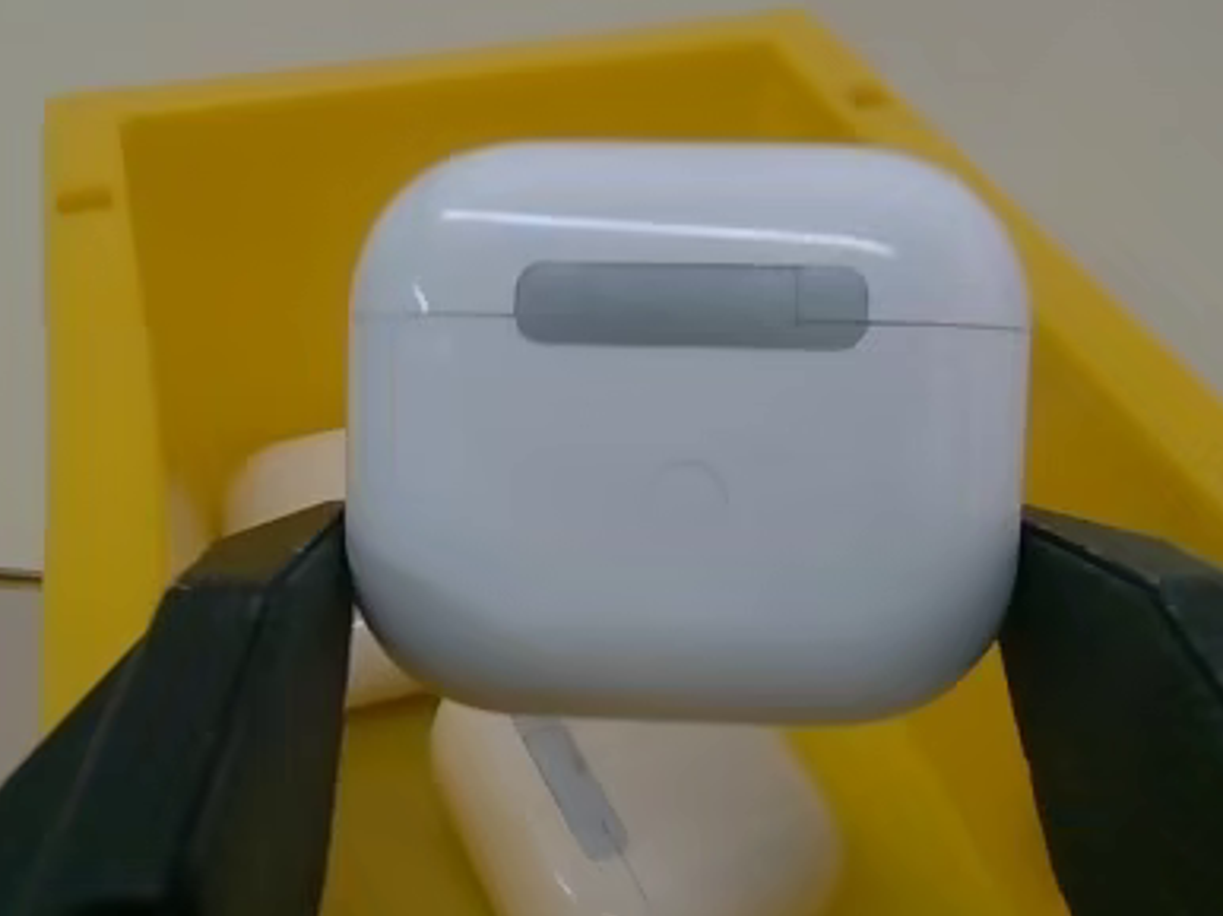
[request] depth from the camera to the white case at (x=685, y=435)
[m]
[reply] Around 0.090 metres.
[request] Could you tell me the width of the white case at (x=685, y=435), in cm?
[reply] Around 5.0 centimetres, I'd say.
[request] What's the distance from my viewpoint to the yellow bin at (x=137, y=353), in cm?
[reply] The camera is 14.2 centimetres from the yellow bin at (x=137, y=353).
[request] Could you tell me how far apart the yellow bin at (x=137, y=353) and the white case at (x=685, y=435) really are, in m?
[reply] The distance is about 0.078 metres.
